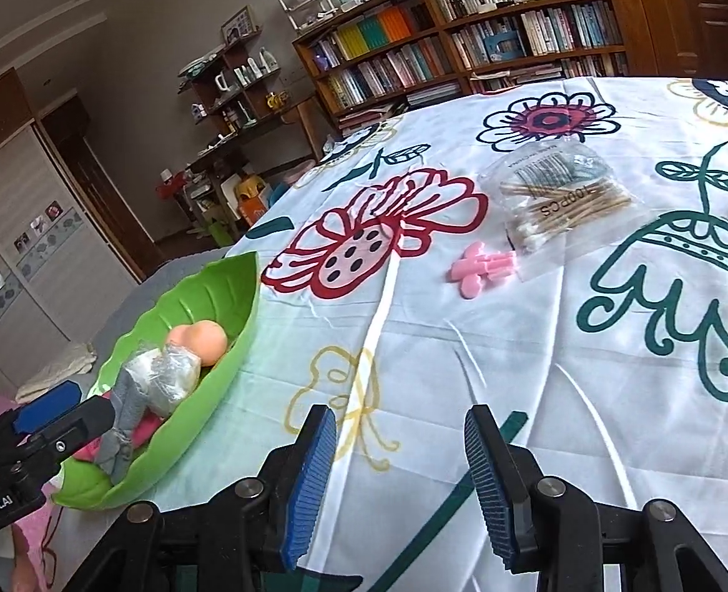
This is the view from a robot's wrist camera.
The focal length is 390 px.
(1) the camera and the floral tablecloth at (587,374) less than 0.2 m apart? (Y/N)
Solution: Y
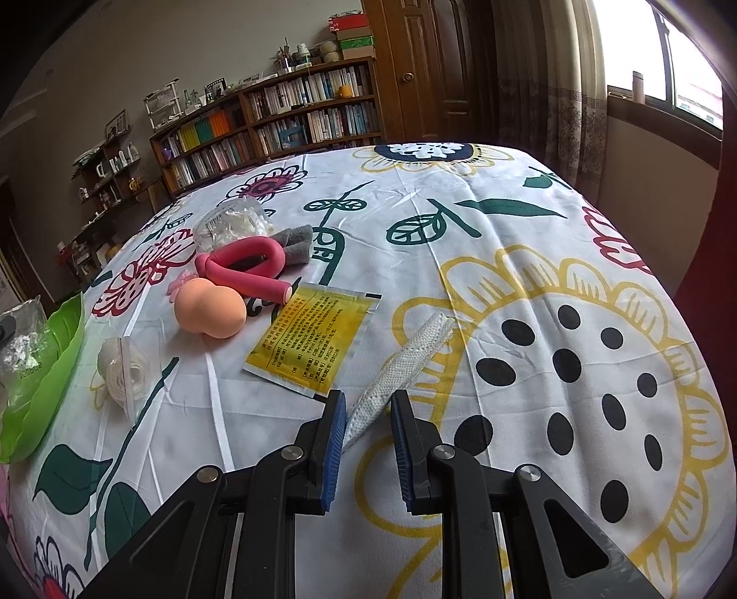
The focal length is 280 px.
(2) the camera and the yellow sachet at (313,341) less than 0.08 m apart? (Y/N)
Solution: N
